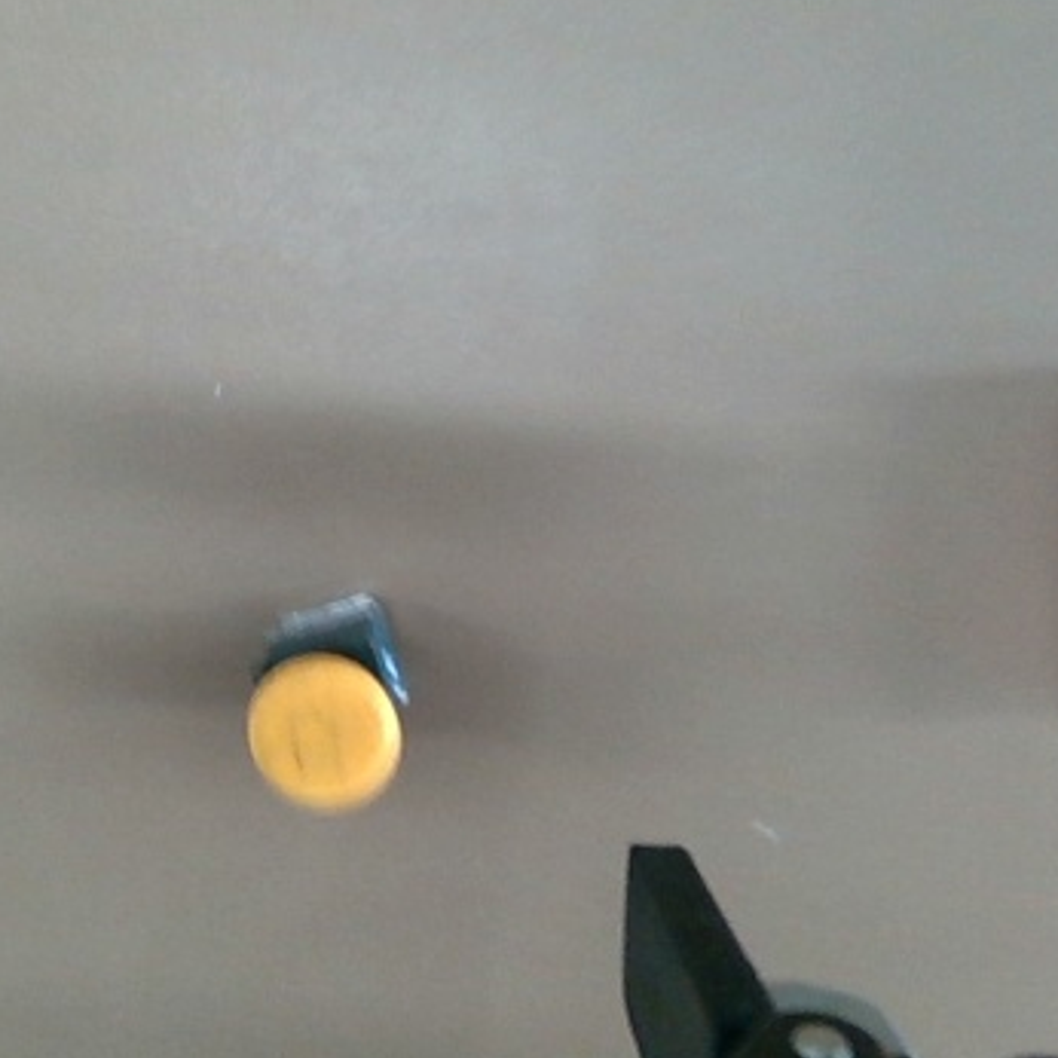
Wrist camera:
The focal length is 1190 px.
The yellow button — how wide is it in reality (cm)? Tell me briefly. For the yellow button, the width is 3.9cm.
I'd like the distance from the camera to the yellow button. In cm, please. Tell me briefly. Measured from the camera, the yellow button is 30.6cm away.
